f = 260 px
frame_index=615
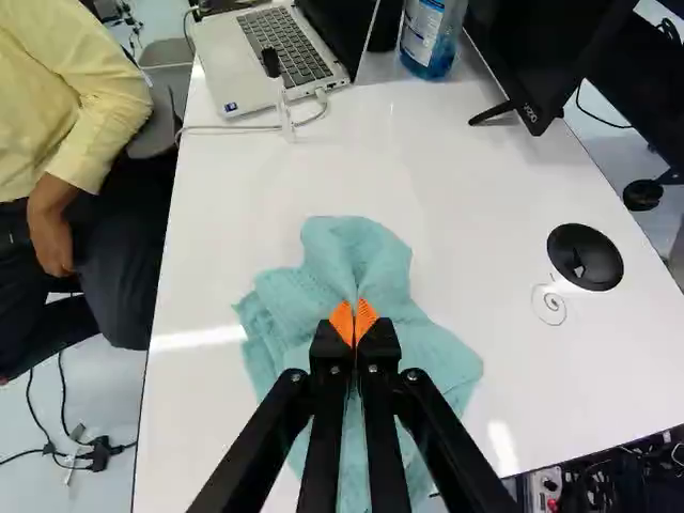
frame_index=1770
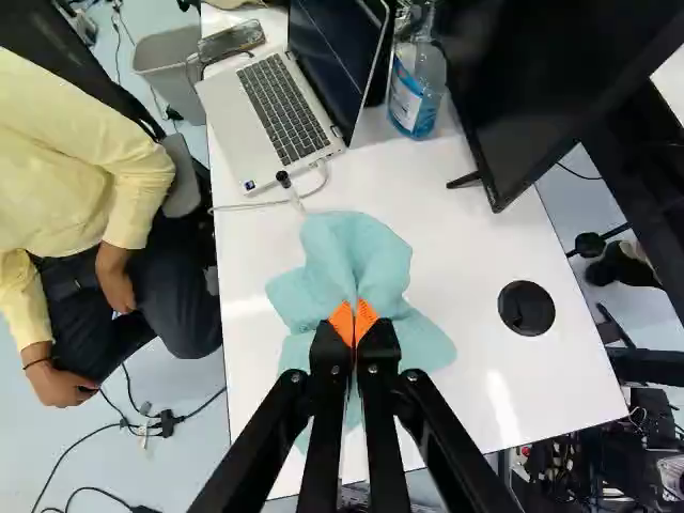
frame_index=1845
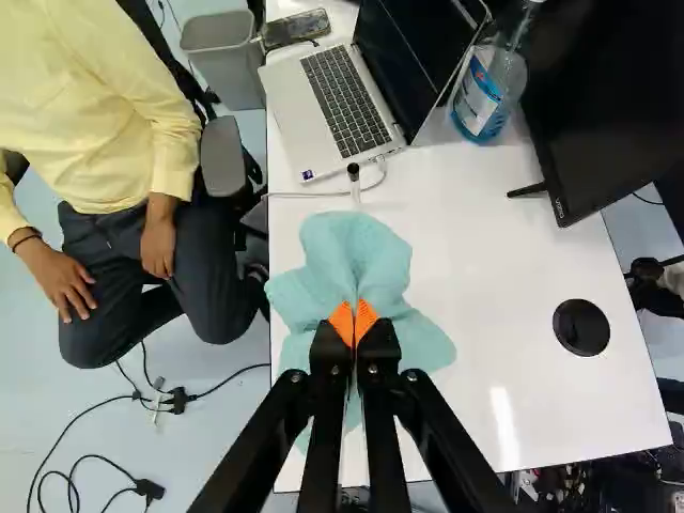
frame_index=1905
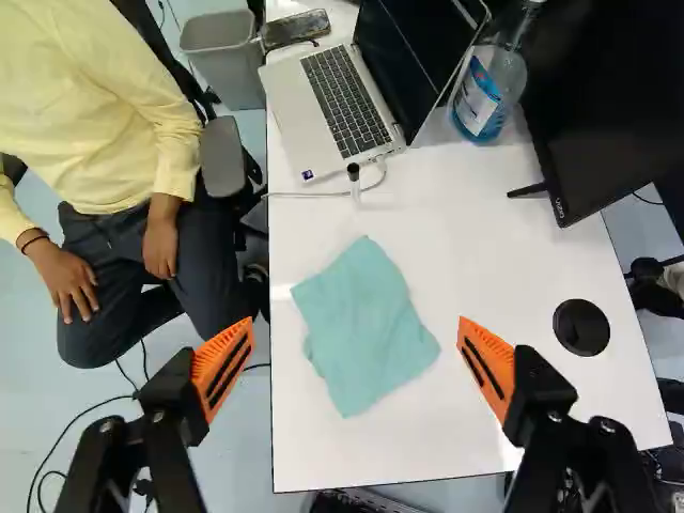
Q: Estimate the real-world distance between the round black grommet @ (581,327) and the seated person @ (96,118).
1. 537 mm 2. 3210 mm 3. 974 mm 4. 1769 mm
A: 3.
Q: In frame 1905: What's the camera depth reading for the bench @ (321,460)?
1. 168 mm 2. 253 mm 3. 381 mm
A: 3.
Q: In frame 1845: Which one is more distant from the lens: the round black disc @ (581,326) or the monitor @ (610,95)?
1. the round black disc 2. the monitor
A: 1.
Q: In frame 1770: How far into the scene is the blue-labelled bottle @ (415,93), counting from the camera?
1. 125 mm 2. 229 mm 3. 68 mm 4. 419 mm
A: 4.
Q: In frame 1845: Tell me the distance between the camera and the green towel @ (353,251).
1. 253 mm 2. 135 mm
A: 1.
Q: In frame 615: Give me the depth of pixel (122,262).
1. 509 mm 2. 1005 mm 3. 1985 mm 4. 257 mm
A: 1.
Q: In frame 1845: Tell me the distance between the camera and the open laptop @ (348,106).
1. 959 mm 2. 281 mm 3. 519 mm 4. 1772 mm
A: 3.
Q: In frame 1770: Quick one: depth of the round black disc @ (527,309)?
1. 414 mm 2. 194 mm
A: 1.
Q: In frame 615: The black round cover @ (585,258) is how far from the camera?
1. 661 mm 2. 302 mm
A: 2.
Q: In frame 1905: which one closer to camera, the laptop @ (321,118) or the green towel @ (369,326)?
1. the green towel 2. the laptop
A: 1.
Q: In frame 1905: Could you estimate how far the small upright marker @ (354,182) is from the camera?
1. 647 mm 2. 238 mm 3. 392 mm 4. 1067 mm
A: 3.
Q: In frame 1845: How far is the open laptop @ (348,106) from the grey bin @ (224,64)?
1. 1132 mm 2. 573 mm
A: 1.
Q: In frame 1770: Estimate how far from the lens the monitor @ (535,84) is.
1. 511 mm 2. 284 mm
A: 2.
